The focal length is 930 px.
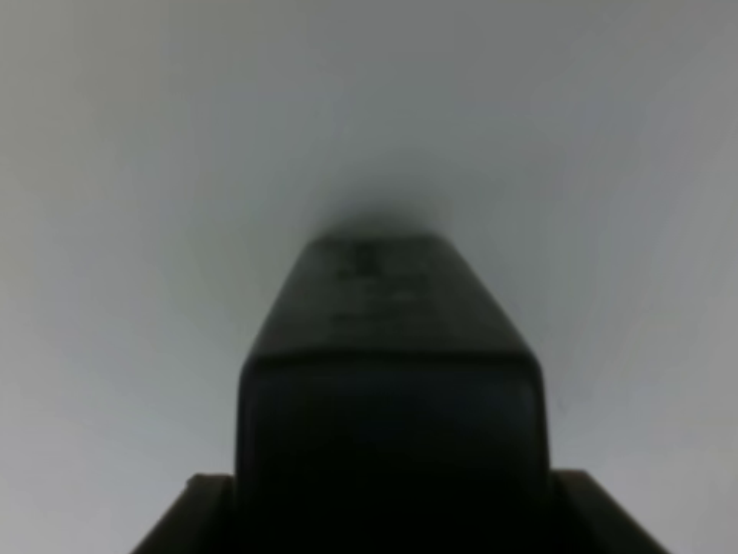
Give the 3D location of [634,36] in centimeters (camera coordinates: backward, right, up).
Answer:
(-20.0, 5.7, 5.1)

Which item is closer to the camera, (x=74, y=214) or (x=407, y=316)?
(x=407, y=316)

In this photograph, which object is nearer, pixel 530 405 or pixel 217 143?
pixel 530 405

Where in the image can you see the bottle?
(387,382)

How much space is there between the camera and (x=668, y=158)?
204mm

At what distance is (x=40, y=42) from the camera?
19.9 cm

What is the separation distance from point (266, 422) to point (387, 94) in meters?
0.11

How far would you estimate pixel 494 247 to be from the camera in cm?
20.8

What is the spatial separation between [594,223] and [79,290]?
116mm

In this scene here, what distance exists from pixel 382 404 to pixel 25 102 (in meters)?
0.13

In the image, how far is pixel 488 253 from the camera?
0.682 feet

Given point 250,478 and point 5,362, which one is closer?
point 250,478

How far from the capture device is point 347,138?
0.20 metres

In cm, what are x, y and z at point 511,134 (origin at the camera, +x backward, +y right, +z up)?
(-20.3, 3.1, 3.1)

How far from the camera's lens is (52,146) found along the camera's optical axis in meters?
0.20

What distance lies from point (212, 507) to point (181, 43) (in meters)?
0.12

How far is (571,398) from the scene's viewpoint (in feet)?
0.70

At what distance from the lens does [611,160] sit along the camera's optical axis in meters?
0.20
